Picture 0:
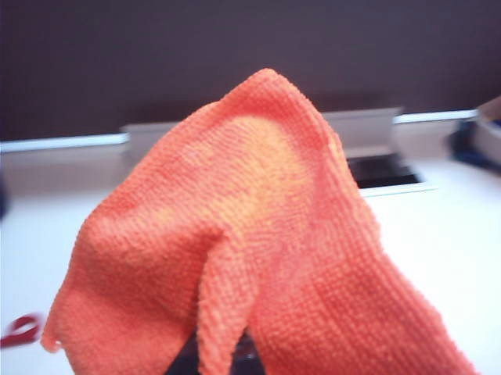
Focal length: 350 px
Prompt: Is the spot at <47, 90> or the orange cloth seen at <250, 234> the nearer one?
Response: the orange cloth seen at <250, 234>

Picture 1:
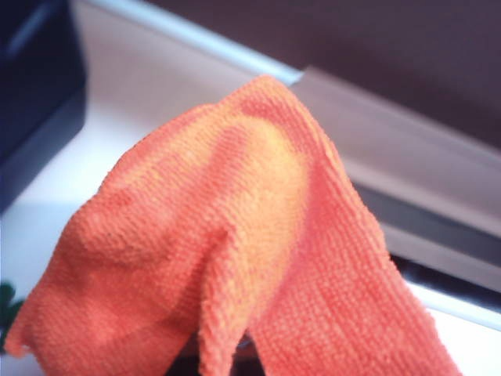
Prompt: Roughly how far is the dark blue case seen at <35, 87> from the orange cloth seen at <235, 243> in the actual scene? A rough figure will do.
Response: 135 mm

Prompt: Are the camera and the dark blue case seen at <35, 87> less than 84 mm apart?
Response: no

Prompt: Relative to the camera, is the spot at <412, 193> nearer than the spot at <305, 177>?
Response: no

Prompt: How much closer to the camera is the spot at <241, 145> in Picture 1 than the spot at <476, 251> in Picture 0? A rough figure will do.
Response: 263 mm

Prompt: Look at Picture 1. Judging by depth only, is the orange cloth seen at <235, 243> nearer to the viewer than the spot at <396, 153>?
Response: yes

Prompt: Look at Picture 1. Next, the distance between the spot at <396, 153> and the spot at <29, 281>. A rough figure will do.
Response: 259 mm

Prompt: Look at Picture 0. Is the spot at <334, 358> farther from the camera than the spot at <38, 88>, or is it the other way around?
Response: the spot at <38, 88>

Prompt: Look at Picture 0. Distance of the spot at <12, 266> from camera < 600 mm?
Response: yes

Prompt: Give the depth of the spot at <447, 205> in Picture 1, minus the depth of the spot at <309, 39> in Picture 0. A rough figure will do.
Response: -127 mm

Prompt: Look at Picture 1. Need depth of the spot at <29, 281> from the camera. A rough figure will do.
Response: 188 mm

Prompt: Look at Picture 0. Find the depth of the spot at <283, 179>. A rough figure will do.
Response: 116 mm

